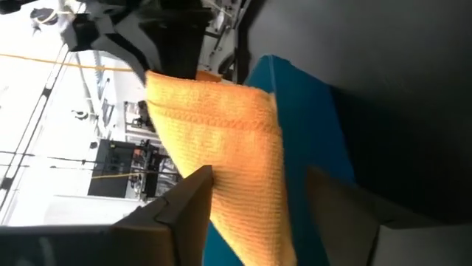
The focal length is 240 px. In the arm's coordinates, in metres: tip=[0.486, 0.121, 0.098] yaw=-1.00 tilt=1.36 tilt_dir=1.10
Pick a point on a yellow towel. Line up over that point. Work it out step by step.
Yellow towel: at (214, 117)
Going straight down, the gripper lands at: (259, 177)
Offset right in the picture ≈ 0.002 m
Offset up in the picture ≈ 0.026 m
Picture right, in the arm's axes = (cos(yaw), sin(yaw)) = (cos(-1.00), sin(-1.00)) = (0.540, -0.841)
Picture up, in the arm's axes = (-sin(yaw), cos(yaw)) = (0.841, 0.540)
Move = offset right × picture right + offset up × picture up = 0.002 × (0.540, -0.841) + 0.026 × (0.841, 0.540) = (0.023, 0.012) m
Goal = tip + move = (0.486, 0.121) + (0.023, 0.012) = (0.509, 0.133) m
Length of the move = √(0.023² + 0.012²) = 0.026 m
Lined up to begin with (within 0.02 m)? 0.026 ≥ 0.02, so no
